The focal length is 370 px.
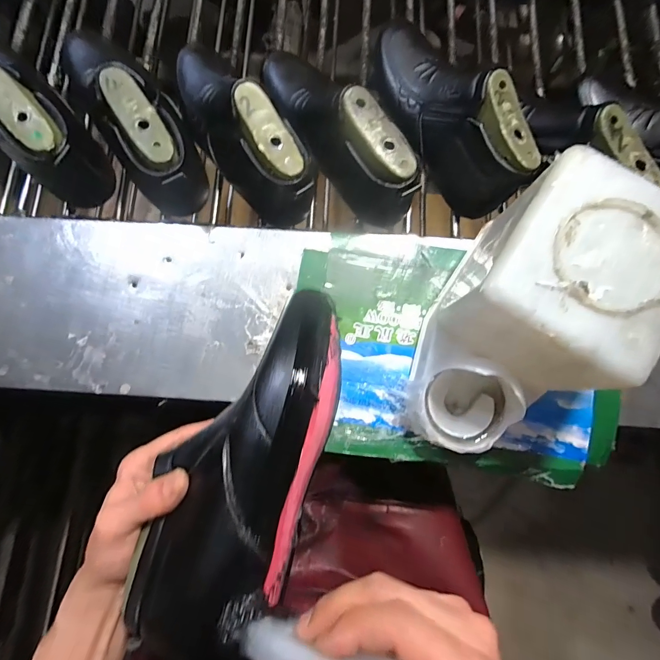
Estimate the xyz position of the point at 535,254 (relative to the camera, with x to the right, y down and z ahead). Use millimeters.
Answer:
(149, -55, 268)

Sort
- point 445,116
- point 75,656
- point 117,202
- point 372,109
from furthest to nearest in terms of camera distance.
point 117,202
point 445,116
point 372,109
point 75,656

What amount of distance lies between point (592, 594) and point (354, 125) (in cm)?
144.6

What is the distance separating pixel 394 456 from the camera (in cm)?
38.0

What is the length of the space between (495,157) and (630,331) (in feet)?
0.85

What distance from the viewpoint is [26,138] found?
0.40 metres

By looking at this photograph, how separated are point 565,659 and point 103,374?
1.44 metres

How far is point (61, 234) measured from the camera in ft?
1.51

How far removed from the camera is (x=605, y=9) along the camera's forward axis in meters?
0.61

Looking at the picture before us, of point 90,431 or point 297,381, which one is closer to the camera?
point 297,381

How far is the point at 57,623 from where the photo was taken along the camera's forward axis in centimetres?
28.9

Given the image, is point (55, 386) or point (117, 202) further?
point (117, 202)

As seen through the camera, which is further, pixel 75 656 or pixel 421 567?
pixel 421 567

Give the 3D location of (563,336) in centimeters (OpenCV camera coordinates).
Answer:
(16.5, 0.4, 25.9)

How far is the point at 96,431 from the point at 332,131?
2.305 ft

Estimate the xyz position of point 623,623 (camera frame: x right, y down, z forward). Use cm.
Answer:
(83.2, 83.4, 104.1)

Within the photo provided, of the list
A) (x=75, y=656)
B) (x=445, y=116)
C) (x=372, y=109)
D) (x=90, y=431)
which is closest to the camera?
(x=75, y=656)

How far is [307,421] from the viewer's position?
26.4cm

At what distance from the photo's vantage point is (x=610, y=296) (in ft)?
0.86

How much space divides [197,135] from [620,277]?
490 millimetres

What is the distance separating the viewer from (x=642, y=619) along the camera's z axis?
3.386ft

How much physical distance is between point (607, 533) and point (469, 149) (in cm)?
133.0

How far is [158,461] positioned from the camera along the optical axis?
0.996ft
